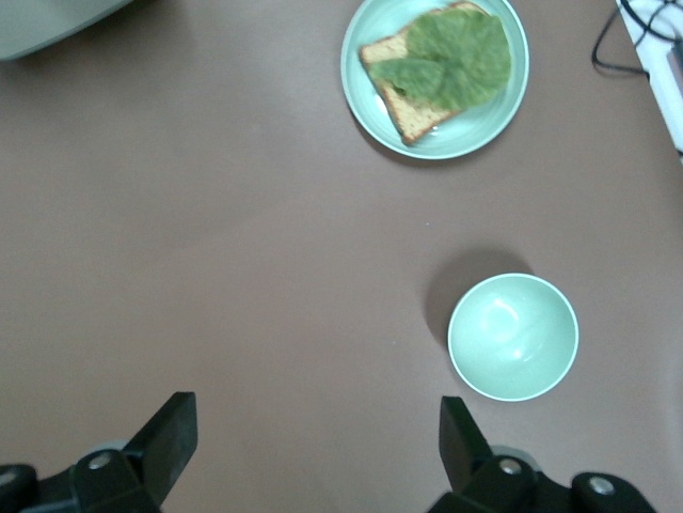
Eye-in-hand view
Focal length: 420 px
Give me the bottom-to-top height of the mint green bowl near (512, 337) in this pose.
2.1 in.
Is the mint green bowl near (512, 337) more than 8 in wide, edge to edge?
No.
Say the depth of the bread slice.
17.5 in.
